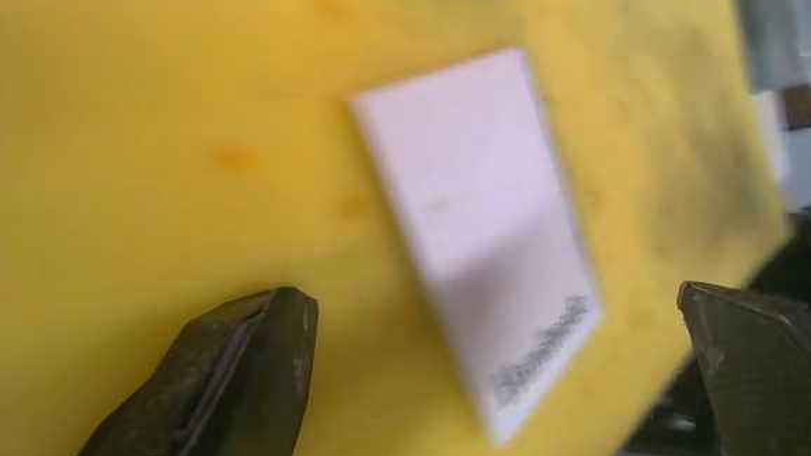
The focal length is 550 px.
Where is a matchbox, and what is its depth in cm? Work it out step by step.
Pixel: (477, 222)
Edges: (435, 73), (552, 386)
Size in pixels = √((552 − 435)² + (386 − 73)²) = 334 px
Real size ≈ 8.0 cm
Distance = focal length × real size / size in pixels = 550 × 8.0 / 334 = 13.2 cm
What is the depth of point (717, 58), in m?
0.294
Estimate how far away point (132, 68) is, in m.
0.076
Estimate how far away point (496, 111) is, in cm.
13.2
